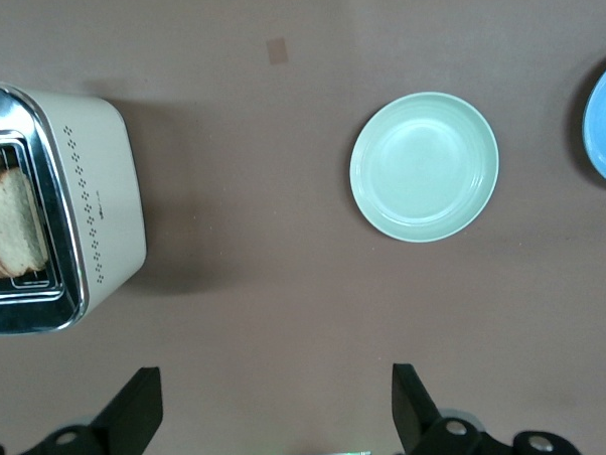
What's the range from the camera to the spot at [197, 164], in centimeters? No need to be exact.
54 cm
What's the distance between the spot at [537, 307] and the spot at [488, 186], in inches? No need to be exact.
8 in
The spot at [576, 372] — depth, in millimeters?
620 mm
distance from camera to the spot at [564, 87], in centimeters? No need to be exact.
51 cm
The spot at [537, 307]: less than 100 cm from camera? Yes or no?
yes
